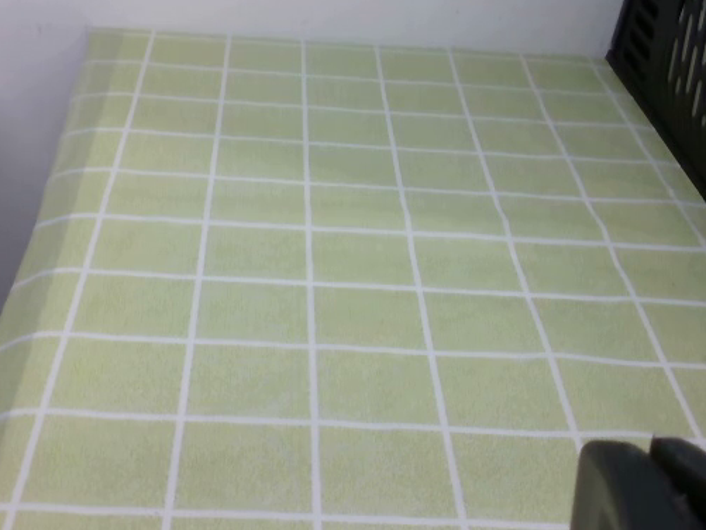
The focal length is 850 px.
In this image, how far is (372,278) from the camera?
15.57 inches

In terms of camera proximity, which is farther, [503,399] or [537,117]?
[537,117]

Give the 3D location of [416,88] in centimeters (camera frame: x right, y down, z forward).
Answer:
(4.0, -11.3, 55.1)

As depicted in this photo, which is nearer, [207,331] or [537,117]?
[207,331]

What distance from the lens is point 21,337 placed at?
1.133ft

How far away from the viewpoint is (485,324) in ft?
1.239

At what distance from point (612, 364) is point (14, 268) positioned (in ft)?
1.642

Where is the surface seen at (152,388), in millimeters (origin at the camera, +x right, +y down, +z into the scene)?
(-78, 48, 330)

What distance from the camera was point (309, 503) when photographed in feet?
0.970

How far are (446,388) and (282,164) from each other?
17.6cm

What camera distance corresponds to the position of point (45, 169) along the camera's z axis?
63.0 cm

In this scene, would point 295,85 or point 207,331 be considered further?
point 295,85

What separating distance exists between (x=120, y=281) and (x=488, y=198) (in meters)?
0.196

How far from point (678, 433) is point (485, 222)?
14.5 centimetres

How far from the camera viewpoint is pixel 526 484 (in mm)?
312

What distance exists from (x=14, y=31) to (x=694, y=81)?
42.5cm

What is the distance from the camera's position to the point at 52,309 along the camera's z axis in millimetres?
359

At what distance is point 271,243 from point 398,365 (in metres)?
0.097

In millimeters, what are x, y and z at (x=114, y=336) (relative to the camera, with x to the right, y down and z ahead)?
(-98, 29, 350)

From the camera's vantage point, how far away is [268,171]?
459 mm

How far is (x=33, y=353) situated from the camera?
0.339 metres
